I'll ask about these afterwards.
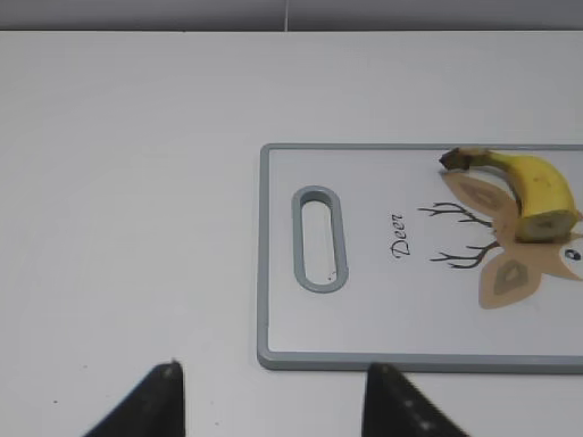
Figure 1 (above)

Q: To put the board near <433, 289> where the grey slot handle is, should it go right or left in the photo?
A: Left
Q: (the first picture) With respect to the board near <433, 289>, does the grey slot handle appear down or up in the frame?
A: Up
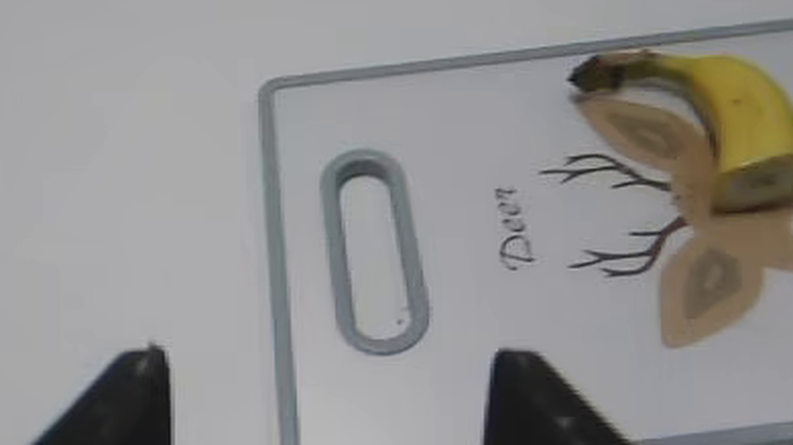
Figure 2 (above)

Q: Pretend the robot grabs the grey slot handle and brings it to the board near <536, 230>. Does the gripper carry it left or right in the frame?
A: Right
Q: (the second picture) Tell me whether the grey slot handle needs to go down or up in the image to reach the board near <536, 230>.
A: Down
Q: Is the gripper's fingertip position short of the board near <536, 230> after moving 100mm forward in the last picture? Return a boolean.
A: True
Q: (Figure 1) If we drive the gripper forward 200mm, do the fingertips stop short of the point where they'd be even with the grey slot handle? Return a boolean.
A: True
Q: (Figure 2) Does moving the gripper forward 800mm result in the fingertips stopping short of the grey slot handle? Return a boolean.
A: False
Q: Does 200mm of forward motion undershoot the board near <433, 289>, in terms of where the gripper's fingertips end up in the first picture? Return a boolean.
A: True
